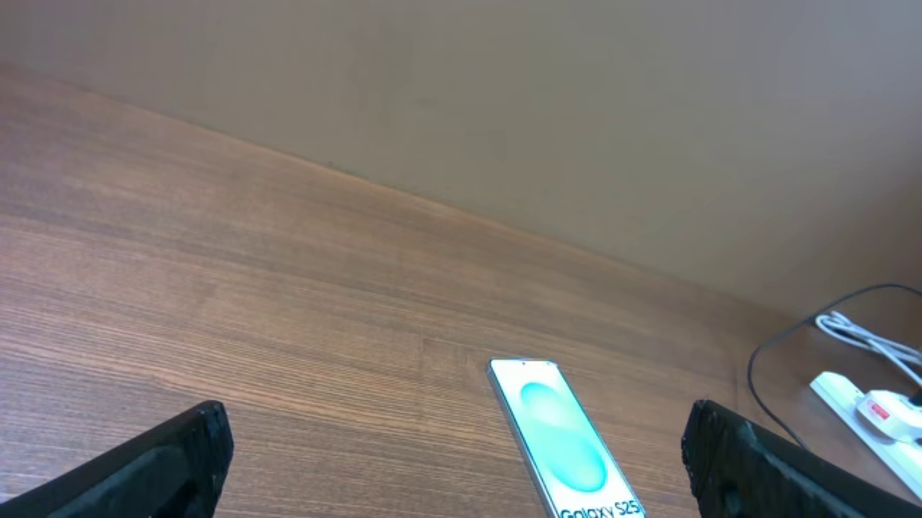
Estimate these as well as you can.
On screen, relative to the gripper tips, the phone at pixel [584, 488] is lower.
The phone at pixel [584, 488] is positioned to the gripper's right.
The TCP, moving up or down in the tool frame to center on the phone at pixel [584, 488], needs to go 203 mm down.
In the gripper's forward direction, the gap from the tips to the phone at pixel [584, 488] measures 143 mm.
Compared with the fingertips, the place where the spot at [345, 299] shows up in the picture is higher.
